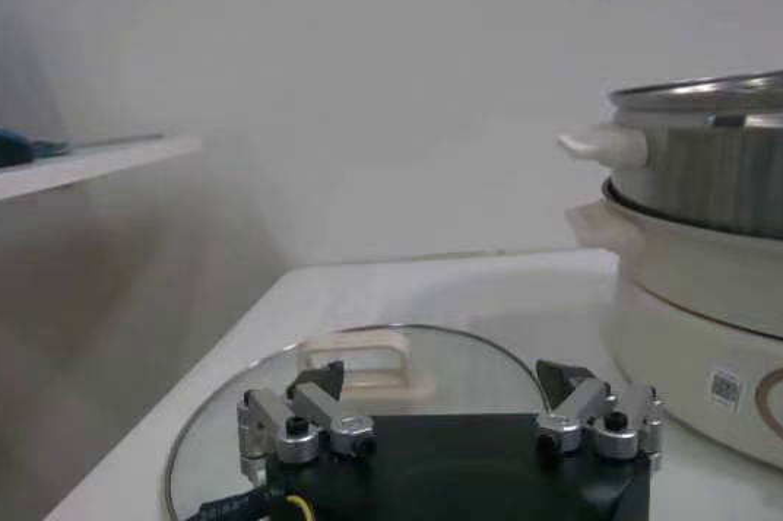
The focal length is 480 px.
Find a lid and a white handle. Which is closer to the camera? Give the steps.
Lid: pixel (488, 381), depth ≈ 39.9 cm
White handle: pixel (611, 145), depth ≈ 30.2 cm
Depths: 30.2 < 39.9
Answer: white handle
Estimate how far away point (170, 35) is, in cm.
64.1
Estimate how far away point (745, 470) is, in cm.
28.6
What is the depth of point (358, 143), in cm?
66.5
